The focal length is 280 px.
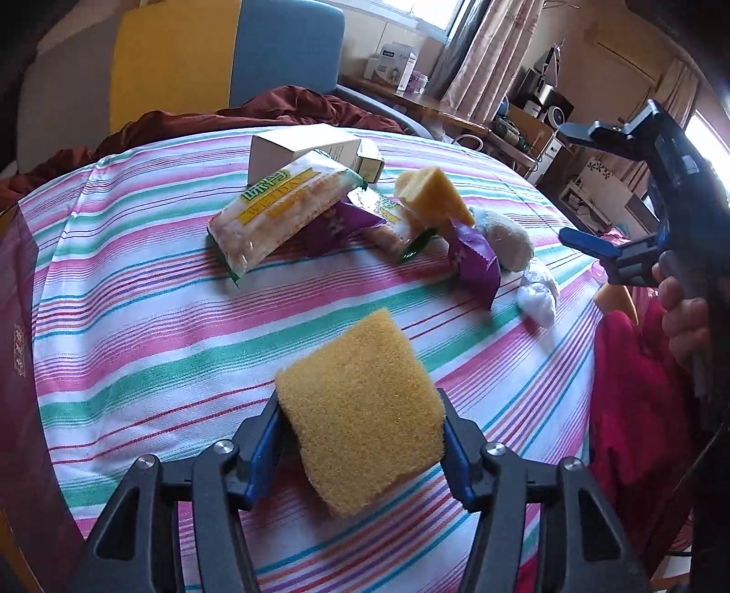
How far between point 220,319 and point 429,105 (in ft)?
3.765

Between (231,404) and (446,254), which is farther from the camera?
(446,254)

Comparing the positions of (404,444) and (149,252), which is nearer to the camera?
(404,444)

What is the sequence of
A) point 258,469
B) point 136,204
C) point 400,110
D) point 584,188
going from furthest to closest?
point 584,188 → point 400,110 → point 136,204 → point 258,469

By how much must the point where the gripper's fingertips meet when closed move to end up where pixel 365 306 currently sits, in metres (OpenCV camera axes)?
(0.004, -0.042, 0.044)

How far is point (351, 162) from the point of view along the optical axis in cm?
25.3

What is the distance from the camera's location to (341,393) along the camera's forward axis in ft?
0.331

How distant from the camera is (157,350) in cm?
11.7

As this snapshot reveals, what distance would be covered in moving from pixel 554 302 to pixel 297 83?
3.147 feet

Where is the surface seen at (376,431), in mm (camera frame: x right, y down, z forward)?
(6, 40, 94)

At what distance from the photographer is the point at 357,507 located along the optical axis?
8.3cm

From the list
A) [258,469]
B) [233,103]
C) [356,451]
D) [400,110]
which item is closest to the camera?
[258,469]

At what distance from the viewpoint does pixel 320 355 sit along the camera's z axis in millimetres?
111

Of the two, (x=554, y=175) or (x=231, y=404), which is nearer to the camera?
(x=231, y=404)

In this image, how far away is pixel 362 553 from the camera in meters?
0.090

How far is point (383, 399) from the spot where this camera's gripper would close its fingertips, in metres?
0.033

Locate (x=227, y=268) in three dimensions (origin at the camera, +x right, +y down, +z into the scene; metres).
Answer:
(-0.080, -0.030, 0.155)

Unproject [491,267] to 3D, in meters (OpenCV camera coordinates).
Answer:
(0.102, -0.038, 0.196)

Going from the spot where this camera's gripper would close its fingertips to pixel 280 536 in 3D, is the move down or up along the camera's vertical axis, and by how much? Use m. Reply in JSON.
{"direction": "down", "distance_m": 0.056}

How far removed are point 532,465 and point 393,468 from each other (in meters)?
0.048

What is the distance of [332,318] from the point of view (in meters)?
0.162

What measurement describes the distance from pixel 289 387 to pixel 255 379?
0.105ft

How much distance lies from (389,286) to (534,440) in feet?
0.485

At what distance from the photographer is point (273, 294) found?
0.160 m

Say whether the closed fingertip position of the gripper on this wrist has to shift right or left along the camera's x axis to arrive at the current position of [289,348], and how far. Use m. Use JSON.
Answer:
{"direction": "left", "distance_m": 0.036}

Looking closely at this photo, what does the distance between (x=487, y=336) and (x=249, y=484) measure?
0.181 m

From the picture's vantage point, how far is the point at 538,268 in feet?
0.694
